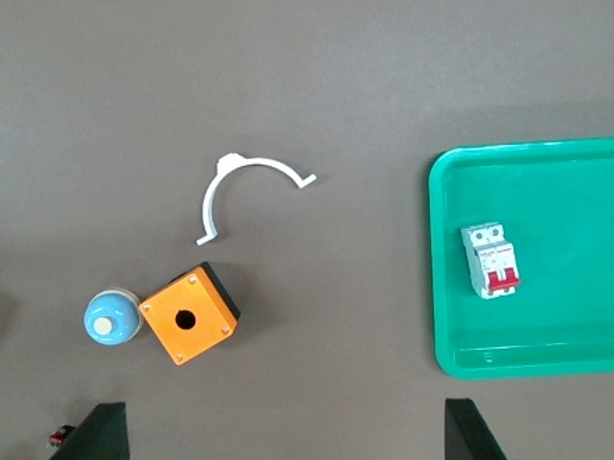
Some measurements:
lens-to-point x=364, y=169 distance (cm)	60.3
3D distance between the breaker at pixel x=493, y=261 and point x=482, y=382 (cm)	17.5
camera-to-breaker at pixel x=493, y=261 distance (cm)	55.1
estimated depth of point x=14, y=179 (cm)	61.8
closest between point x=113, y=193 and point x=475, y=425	point x=475, y=425
